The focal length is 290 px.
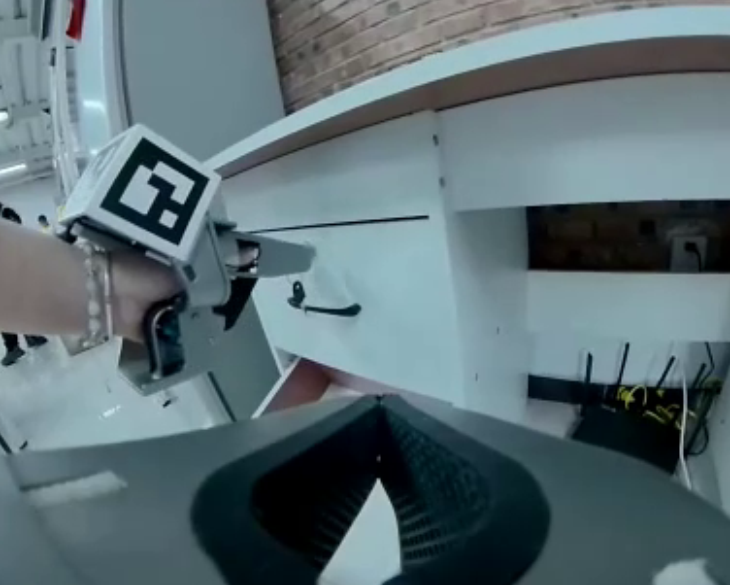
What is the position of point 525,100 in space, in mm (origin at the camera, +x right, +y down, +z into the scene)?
(104, -122, 149)

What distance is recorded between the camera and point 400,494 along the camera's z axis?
98 millimetres

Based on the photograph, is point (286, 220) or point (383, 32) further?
point (383, 32)

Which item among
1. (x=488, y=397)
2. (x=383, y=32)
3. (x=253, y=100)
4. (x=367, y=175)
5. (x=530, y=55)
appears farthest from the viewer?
(x=253, y=100)

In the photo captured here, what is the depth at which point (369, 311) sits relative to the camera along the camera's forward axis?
0.30 meters

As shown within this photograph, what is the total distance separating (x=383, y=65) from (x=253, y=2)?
0.53 metres

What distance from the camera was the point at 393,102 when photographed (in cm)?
14.7

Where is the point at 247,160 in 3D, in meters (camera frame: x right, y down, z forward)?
(-0.117, -0.126, 0.258)

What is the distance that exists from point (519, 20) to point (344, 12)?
0.51 metres

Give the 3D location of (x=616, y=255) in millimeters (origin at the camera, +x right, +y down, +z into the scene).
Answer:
(588, -69, 549)

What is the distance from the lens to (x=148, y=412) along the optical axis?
1.04 metres

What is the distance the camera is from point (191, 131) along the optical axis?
616 mm

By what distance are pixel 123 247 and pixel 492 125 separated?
25.2 cm

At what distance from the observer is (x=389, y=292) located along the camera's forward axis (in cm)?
27.3

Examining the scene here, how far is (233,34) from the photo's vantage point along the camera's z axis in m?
0.64

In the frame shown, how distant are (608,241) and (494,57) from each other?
683mm

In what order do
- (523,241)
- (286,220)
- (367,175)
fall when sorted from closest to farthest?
(367,175), (286,220), (523,241)

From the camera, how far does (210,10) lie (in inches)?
21.93

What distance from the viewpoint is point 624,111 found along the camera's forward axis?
0.384ft

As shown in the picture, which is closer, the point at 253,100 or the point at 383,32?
the point at 383,32

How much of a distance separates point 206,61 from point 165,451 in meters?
0.93

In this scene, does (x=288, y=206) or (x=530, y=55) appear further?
(x=288, y=206)

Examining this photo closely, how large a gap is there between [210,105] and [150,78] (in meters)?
0.17
